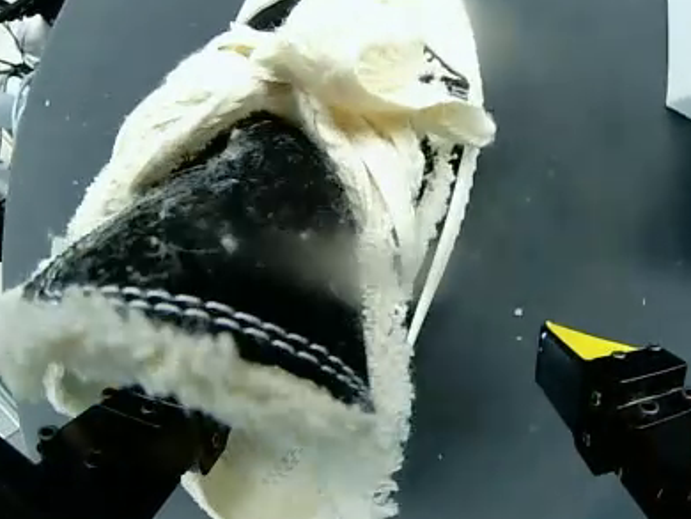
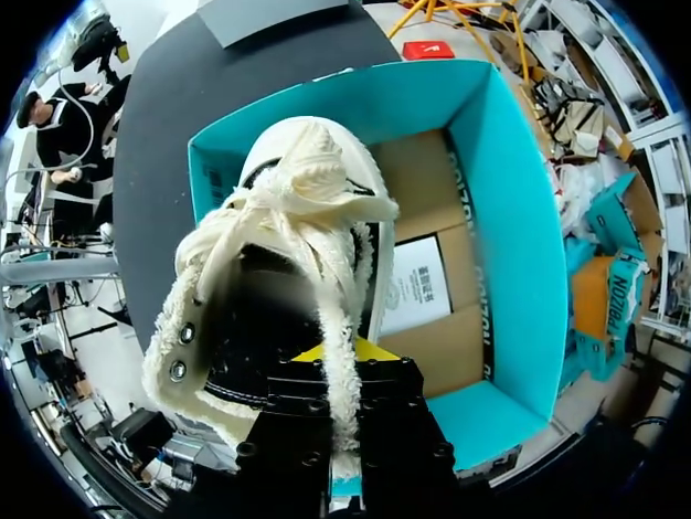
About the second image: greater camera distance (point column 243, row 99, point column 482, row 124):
point column 243, row 99
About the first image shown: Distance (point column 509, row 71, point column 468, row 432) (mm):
171
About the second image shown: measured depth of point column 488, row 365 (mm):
275
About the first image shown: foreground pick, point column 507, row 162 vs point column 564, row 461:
point column 507, row 162
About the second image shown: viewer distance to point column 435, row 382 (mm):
298
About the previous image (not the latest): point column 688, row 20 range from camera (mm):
99
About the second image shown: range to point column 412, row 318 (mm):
298
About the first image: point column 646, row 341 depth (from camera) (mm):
146
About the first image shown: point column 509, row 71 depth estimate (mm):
134
